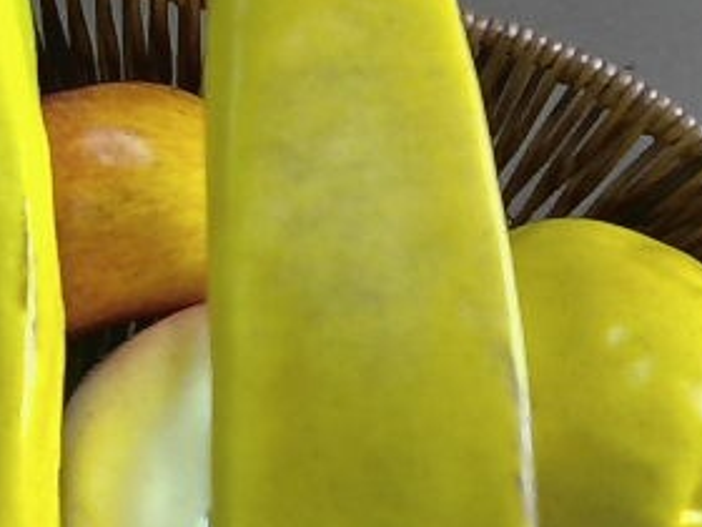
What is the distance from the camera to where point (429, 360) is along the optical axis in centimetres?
12.2

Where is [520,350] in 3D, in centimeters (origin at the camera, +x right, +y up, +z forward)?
(1.8, -0.9, 12.7)

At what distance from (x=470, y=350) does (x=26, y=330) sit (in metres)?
0.100

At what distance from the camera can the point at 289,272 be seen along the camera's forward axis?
0.410ft

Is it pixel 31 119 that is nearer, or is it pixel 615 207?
pixel 31 119

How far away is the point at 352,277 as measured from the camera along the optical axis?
0.124 meters

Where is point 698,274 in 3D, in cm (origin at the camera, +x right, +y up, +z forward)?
(7.0, -0.2, 24.2)

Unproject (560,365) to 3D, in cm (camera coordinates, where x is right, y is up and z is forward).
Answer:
(3.9, -1.9, 22.1)

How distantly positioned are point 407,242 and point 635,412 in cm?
10.8

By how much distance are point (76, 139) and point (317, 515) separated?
0.136 metres

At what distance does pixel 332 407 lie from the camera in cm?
12.2

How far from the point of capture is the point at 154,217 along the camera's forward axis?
0.783 feet

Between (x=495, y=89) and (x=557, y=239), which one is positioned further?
(x=495, y=89)

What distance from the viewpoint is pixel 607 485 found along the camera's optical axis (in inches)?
8.63

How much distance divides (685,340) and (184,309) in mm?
101

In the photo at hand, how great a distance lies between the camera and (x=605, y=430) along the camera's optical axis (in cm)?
21.8

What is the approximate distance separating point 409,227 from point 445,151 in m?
0.010

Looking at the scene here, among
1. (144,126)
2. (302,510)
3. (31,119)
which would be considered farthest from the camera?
(144,126)

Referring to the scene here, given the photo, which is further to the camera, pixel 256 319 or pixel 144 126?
pixel 144 126

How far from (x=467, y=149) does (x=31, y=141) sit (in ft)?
0.345

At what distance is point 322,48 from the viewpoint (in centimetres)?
13.2

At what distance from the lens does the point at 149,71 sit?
10.76 inches

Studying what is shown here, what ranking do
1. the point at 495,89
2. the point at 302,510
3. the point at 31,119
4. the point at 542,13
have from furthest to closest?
the point at 542,13
the point at 495,89
the point at 31,119
the point at 302,510
